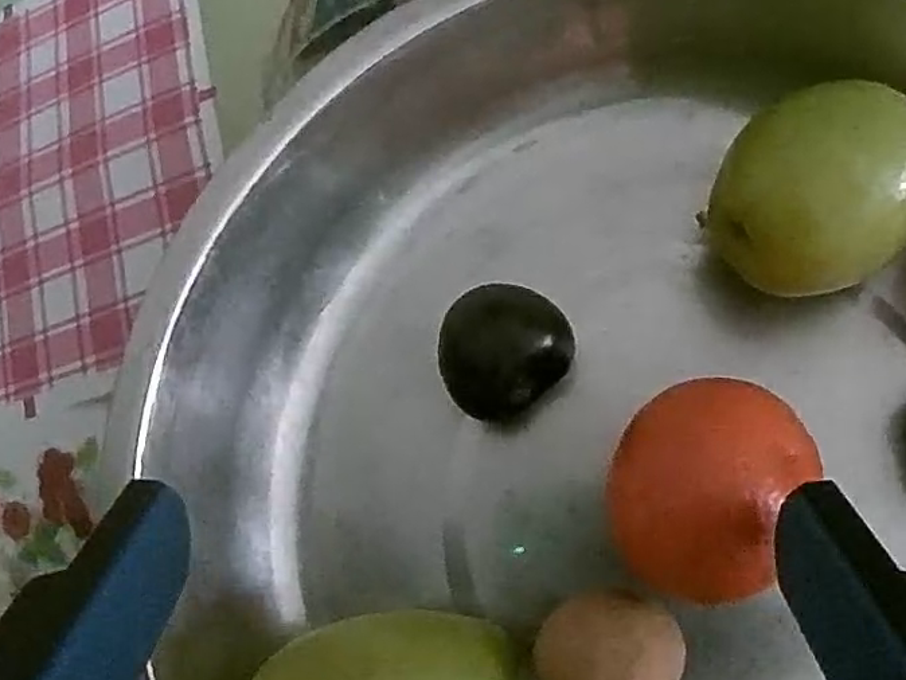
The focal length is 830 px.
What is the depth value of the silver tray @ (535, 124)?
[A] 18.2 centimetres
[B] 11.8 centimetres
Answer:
A
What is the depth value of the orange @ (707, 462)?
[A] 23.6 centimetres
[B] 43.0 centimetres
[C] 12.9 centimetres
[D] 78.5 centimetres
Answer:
C
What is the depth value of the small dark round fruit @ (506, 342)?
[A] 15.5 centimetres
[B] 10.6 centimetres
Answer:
A
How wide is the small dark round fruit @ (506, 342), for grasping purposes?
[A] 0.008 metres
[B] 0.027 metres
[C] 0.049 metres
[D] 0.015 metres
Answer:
B
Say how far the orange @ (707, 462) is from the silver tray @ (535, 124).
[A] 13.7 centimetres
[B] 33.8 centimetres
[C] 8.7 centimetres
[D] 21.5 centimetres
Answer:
C
